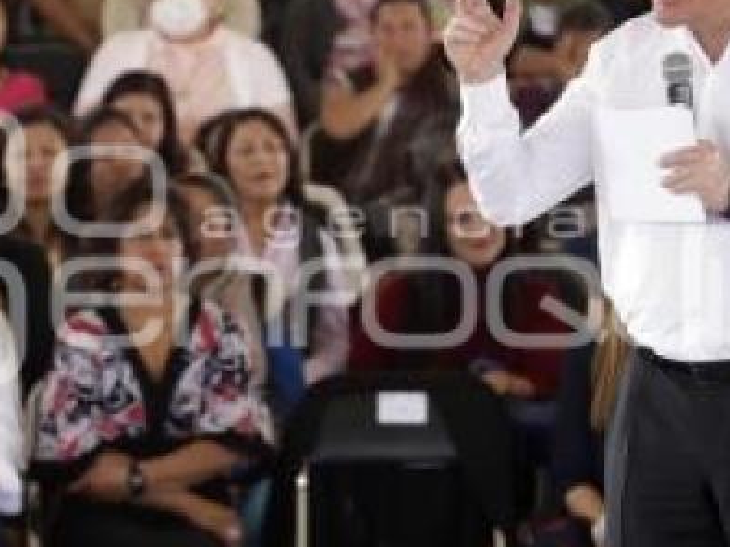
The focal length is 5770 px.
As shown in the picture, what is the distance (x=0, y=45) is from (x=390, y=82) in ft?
3.41

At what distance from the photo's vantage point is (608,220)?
7658mm

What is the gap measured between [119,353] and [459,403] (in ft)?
2.30

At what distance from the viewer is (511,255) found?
13.0 metres

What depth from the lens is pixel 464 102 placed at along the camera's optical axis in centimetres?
770

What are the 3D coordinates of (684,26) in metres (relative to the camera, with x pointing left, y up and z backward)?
(-0.42, 0.33, -7.63)

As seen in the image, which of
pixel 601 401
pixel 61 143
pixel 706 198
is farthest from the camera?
pixel 61 143

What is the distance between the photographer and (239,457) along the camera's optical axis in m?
11.6

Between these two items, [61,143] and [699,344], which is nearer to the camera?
[699,344]

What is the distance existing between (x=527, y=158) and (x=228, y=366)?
4024mm

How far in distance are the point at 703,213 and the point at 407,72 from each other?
7.90 m

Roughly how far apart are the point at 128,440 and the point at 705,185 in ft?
15.0

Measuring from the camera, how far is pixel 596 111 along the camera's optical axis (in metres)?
7.61

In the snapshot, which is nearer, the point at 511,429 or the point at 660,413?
the point at 660,413

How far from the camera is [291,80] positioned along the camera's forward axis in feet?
51.7

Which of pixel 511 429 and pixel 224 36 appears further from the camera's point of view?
pixel 224 36

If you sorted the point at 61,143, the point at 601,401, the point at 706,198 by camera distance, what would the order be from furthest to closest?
the point at 61,143 → the point at 601,401 → the point at 706,198

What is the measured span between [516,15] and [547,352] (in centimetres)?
510

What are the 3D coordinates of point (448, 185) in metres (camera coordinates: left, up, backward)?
(-0.19, 0.20, -13.22)

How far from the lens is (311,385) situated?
39.4 feet

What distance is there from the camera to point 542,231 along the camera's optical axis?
13.4 m

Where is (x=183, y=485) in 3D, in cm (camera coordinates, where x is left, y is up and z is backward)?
(36, -43, -1162)

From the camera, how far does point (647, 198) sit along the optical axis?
7.39 meters
